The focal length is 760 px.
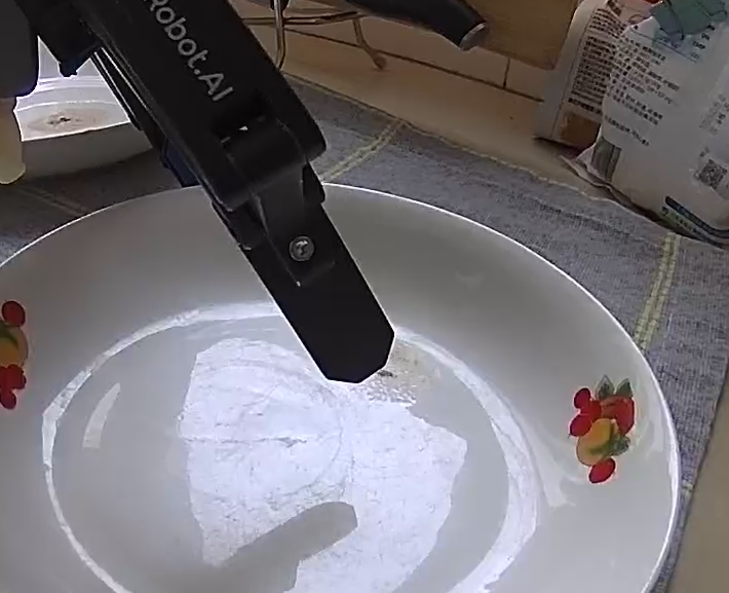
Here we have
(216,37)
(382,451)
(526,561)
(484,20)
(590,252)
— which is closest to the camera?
(216,37)

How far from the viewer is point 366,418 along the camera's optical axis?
18.3 centimetres

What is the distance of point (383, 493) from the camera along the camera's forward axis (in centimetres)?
16.6

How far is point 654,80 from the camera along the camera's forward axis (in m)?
0.333

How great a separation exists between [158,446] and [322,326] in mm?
48

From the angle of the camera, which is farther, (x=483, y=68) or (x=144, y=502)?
(x=483, y=68)

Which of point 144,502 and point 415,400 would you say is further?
point 415,400

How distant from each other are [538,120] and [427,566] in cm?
30.7

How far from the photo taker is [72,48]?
163 millimetres

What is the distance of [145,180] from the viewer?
0.311 meters

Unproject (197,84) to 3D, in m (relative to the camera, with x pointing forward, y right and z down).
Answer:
(0.115, -0.025, -0.034)

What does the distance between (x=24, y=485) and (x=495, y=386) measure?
11.6 centimetres

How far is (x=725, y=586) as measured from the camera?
177 millimetres

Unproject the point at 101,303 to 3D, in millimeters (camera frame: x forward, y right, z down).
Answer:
(184, -65, 0)

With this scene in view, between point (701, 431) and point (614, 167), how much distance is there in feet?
0.560

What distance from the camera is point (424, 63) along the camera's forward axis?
493 mm

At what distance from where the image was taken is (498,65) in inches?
18.75

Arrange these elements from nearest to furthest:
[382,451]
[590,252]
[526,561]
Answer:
[526,561] < [382,451] < [590,252]

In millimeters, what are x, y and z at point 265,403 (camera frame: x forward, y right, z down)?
(181, -24, 25)

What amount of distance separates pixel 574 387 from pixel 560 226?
15.4 cm

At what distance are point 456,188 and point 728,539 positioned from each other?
0.195m

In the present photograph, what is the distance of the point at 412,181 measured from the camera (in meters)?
0.338
